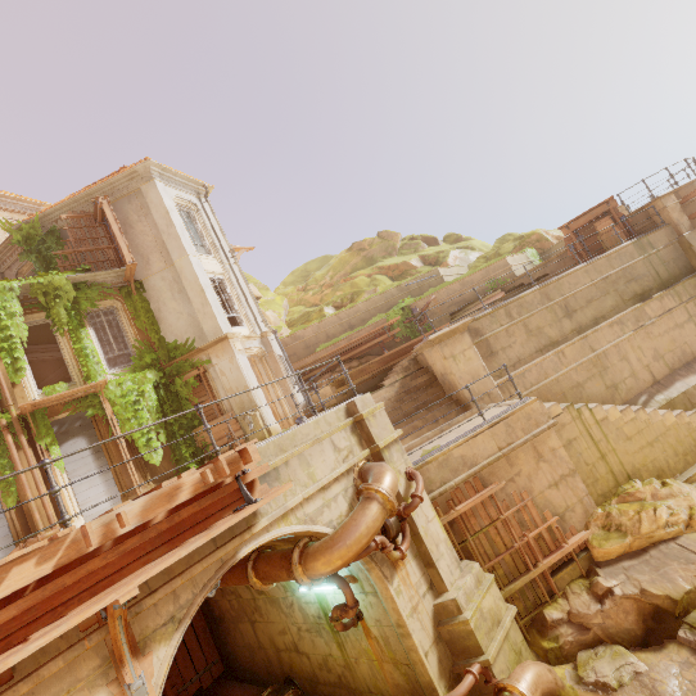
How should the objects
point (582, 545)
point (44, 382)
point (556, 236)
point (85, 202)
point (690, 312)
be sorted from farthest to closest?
point (556, 236) → point (44, 382) → point (85, 202) → point (690, 312) → point (582, 545)

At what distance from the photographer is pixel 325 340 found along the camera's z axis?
22.3 meters

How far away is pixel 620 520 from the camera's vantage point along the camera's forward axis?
30.2 ft

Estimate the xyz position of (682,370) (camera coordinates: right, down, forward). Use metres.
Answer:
(11.44, 0.75, 13.68)

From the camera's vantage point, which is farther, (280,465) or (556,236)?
(556,236)

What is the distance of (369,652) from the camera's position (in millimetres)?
8085

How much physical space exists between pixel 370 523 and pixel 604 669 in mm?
5386

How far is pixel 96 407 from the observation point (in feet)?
50.7

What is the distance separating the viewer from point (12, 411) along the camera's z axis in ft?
45.2

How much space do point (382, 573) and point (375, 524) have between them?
1.36m

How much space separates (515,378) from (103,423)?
47.7 ft

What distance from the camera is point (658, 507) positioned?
9.08 metres

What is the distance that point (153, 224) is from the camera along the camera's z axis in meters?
17.9

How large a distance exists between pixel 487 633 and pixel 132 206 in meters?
19.6

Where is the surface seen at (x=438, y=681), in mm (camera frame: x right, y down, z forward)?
(1545, 5628, 7138)

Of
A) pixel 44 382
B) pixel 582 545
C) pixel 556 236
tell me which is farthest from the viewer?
pixel 556 236

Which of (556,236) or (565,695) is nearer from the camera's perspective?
(565,695)

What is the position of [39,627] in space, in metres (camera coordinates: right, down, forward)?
(-3.04, 2.74, 4.27)

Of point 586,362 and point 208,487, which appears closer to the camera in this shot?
point 208,487

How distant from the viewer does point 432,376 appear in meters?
14.0

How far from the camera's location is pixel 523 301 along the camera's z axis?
44.7 ft

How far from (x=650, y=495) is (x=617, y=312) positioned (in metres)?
7.01

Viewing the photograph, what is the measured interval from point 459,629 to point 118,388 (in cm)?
1397
